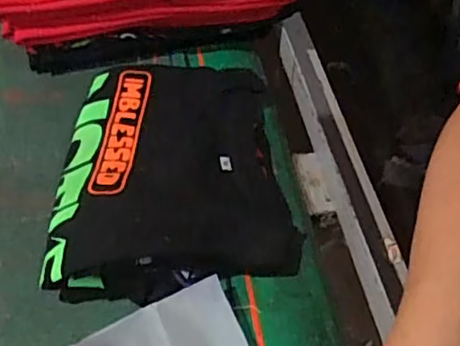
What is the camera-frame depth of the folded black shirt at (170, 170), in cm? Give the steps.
Edge pixels: (46, 236), (302, 236)
True size across the line of sight: about 21.5 cm
Size in pixels = 302 - 46 = 256 px
Focal length: about 600 px
Distance from the camera = focal length * true size / size in pixels = 600 * 21.5 / 256 = 50.4 cm
